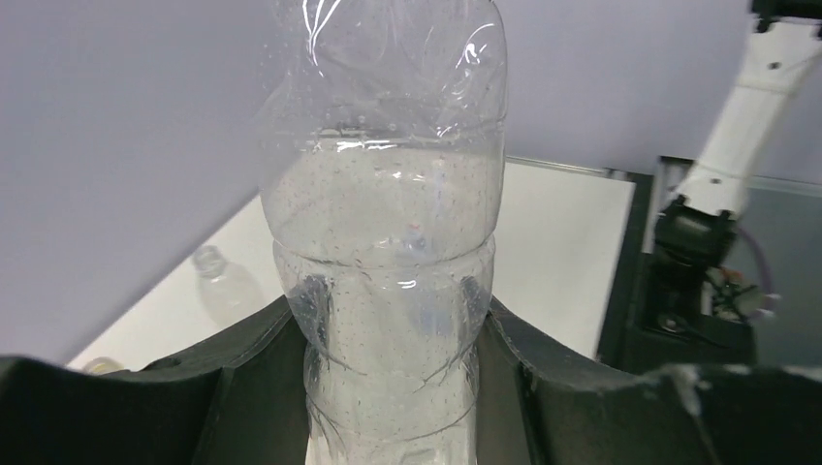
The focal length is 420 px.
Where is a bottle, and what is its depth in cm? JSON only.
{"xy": [230, 290], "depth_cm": 47.4}
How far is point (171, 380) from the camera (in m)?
0.054
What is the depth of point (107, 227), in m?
0.647
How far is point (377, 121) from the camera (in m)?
0.108
